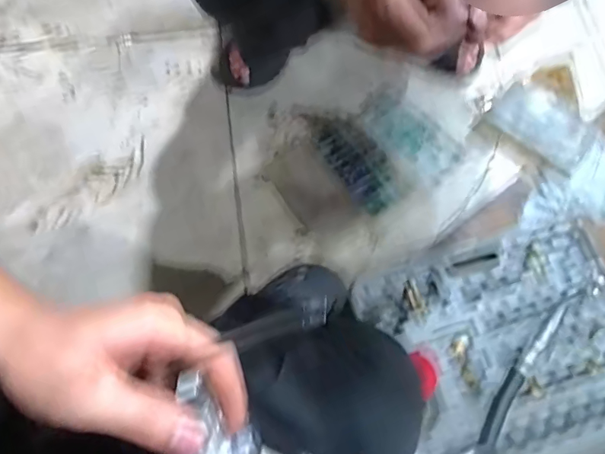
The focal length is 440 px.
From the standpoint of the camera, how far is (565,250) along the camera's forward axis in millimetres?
794

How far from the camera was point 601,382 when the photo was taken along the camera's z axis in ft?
2.372

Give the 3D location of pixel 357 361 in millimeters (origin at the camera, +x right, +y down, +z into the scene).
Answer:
(40, 97, 320)

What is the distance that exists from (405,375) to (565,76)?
87.1 centimetres

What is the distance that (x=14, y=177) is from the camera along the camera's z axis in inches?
33.04

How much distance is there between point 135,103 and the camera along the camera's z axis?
0.884m

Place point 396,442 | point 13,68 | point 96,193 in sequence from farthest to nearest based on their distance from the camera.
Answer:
point 13,68
point 96,193
point 396,442

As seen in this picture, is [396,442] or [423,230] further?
[423,230]

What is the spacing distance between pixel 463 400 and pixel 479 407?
2.6cm

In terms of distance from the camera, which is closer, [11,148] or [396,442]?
[396,442]

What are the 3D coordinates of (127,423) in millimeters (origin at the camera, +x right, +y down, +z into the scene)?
(-78, 87, 198)

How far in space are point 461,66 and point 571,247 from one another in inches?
16.69

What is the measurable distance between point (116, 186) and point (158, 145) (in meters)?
0.111

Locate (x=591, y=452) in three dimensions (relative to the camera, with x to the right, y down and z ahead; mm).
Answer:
(442, 345, 670)

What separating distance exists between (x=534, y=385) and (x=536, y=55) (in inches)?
25.95

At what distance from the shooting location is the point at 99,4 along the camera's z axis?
946 millimetres

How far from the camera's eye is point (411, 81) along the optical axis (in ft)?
2.967

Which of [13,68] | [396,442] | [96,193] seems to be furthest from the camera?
[13,68]

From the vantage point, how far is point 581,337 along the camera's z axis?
2.406 ft

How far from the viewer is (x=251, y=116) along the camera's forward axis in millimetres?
883

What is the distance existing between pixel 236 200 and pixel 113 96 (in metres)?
0.337

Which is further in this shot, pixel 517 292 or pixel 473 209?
pixel 473 209

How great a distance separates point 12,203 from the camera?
0.816 metres
